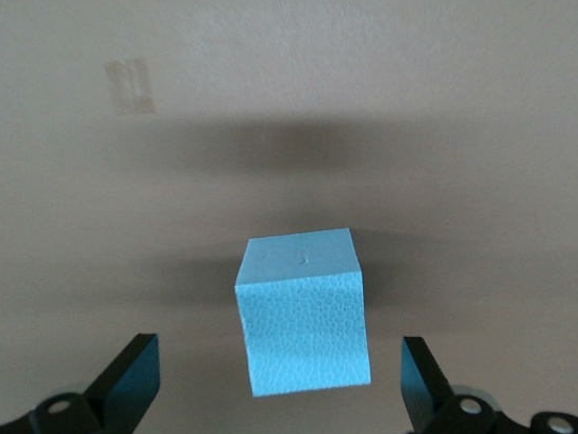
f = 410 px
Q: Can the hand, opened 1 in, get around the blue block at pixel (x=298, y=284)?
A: No
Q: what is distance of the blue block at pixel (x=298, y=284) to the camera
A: Around 19.6 cm
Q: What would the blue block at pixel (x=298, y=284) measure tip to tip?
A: Around 8.4 cm
